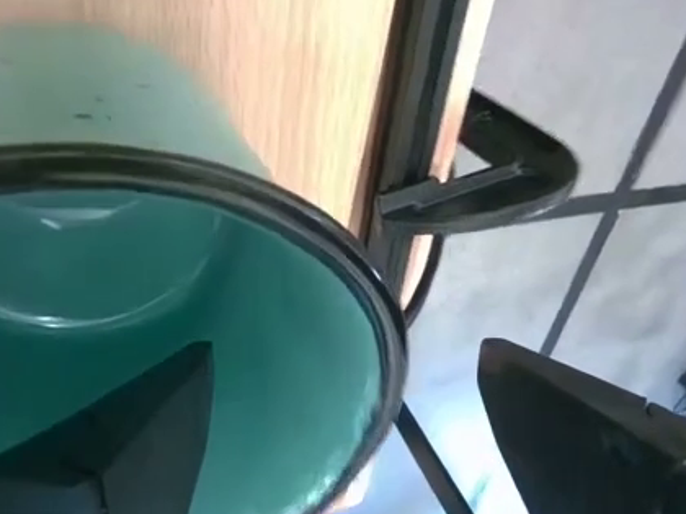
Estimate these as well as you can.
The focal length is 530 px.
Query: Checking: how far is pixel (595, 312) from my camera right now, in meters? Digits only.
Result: 2.018
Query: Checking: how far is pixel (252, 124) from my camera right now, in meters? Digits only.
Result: 0.157
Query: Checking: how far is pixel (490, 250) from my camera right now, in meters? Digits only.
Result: 1.591
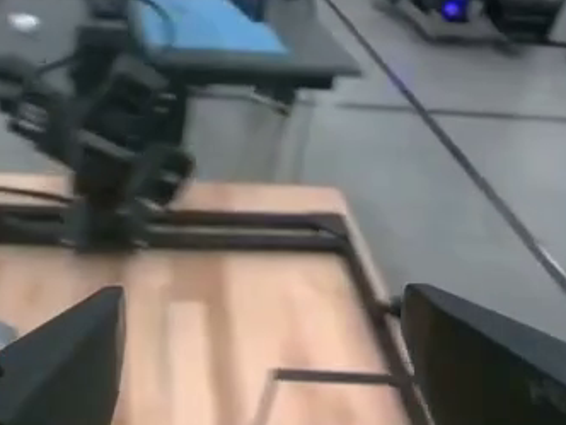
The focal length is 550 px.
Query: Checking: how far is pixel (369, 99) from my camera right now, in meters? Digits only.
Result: 3.428
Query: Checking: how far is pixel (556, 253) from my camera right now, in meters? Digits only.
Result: 2.503
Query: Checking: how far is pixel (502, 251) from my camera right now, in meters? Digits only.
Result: 2.462
